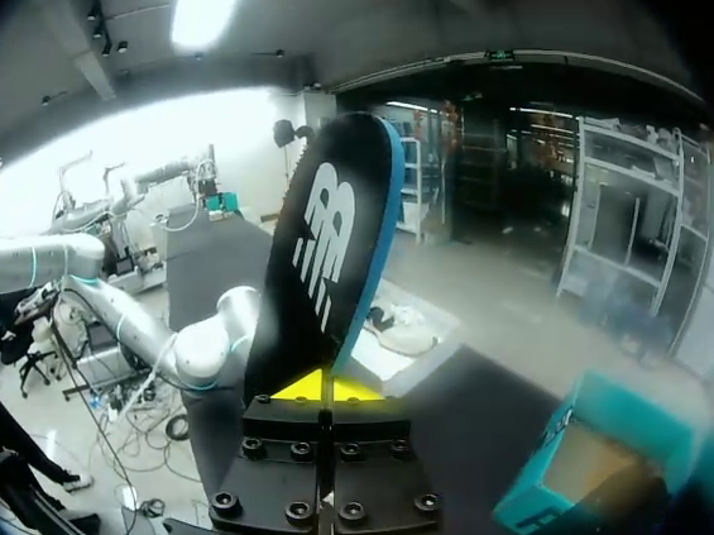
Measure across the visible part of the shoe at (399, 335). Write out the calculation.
Actual size ≈ 12.0 cm
Edges: (394, 352), (409, 307)
Size in pixels = √((409 − 394)² + (352 − 307)²) = 47 px
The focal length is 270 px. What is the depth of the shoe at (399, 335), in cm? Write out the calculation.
Depth = focal length × actual size / size in pixels = 270 × 12.0 / 47 = 68.9 cm
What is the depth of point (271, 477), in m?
0.056
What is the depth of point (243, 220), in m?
2.154
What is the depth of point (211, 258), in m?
1.392
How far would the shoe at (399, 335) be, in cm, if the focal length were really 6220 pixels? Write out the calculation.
Depth = focal length × actual size / size in pixels = 6220 × 12.0 / 47 = 1588.1 cm
